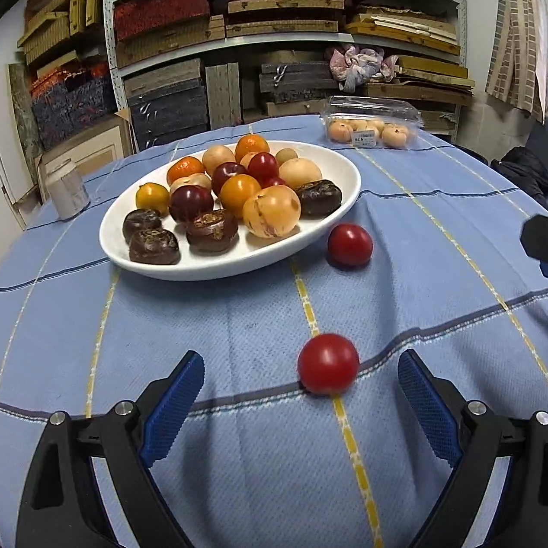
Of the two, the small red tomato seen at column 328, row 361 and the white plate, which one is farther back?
white plate

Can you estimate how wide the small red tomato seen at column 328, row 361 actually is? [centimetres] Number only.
3.0

